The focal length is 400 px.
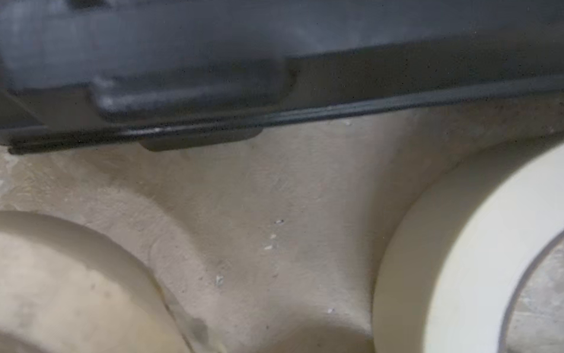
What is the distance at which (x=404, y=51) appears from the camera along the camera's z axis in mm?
83

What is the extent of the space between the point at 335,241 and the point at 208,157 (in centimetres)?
5.3

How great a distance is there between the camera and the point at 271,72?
0.257 feet

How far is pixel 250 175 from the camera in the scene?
0.144m

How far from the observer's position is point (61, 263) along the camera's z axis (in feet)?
0.204

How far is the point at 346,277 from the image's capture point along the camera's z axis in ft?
0.484

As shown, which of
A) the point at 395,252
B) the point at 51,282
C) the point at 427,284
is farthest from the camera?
the point at 395,252

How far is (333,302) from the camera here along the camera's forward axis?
14.6 centimetres

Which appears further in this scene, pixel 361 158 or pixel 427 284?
pixel 361 158

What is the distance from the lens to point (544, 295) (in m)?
0.158

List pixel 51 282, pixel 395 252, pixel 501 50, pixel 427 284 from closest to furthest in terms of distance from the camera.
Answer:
1. pixel 51 282
2. pixel 501 50
3. pixel 427 284
4. pixel 395 252

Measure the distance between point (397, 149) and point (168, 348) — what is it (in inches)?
4.31

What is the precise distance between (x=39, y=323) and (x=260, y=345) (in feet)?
0.310

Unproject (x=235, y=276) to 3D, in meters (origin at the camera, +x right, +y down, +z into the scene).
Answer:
(-0.017, 0.034, 0.142)

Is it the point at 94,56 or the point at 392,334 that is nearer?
the point at 94,56

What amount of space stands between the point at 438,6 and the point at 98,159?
11.1cm

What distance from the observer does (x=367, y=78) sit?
92 millimetres

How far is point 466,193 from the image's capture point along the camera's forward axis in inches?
5.02

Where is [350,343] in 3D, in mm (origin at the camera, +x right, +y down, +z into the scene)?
(23, 55, 147)

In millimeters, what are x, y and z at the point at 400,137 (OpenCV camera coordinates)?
(39, -12, 152)

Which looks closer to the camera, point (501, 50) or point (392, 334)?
point (501, 50)

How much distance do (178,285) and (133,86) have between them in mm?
85

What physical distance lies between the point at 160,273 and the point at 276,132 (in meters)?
0.063
